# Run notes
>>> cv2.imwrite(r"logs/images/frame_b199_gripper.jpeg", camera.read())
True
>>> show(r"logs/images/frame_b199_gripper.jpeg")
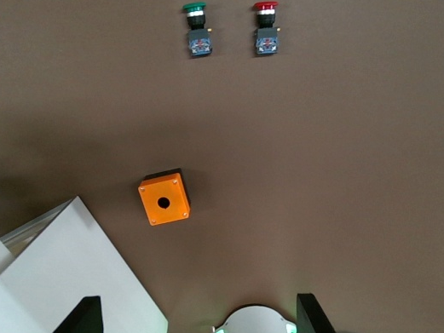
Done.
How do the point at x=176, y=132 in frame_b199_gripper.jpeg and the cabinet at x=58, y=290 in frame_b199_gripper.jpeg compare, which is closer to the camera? I'd say the cabinet at x=58, y=290 in frame_b199_gripper.jpeg.
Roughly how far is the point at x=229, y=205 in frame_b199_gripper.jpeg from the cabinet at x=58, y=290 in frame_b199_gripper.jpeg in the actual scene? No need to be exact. About 331 mm, straight-line.
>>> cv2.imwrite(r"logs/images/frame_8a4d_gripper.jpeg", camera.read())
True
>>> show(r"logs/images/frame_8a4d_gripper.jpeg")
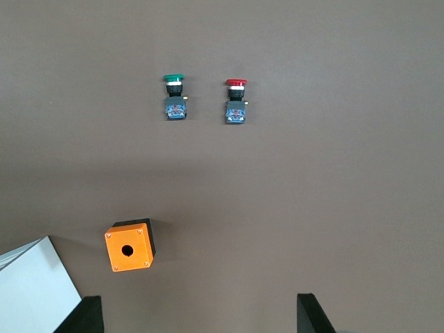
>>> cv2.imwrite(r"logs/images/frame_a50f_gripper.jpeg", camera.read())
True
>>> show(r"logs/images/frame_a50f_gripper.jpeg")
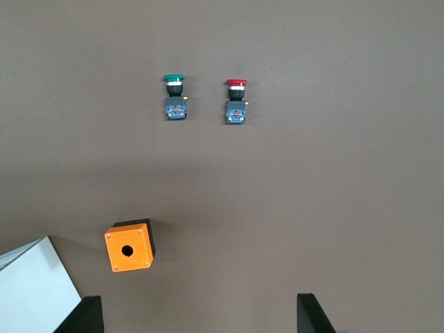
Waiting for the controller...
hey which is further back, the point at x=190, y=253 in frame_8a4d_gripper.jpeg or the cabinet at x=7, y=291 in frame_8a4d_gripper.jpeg The point at x=190, y=253 in frame_8a4d_gripper.jpeg is farther.
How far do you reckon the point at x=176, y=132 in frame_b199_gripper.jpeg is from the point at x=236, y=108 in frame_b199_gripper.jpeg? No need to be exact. About 119 mm apart.
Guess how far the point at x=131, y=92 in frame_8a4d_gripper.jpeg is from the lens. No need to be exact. It's roughly 621 mm from the lens.
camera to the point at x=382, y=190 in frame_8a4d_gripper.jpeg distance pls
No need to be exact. I'd say 653 mm.
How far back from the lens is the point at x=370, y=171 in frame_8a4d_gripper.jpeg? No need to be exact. The camera is 647 mm from the point at x=370, y=171 in frame_8a4d_gripper.jpeg.
